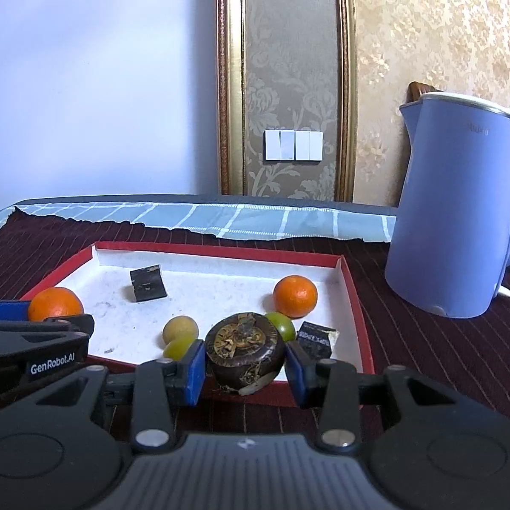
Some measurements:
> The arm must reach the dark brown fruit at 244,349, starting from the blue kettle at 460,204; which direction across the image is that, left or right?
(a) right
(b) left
b
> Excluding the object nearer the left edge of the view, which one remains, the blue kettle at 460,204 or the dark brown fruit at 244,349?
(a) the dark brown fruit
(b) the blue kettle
b
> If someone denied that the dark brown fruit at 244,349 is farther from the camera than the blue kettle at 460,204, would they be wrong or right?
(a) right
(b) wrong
a
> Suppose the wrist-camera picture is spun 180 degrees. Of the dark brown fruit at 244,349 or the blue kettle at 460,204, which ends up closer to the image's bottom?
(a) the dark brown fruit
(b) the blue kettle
b
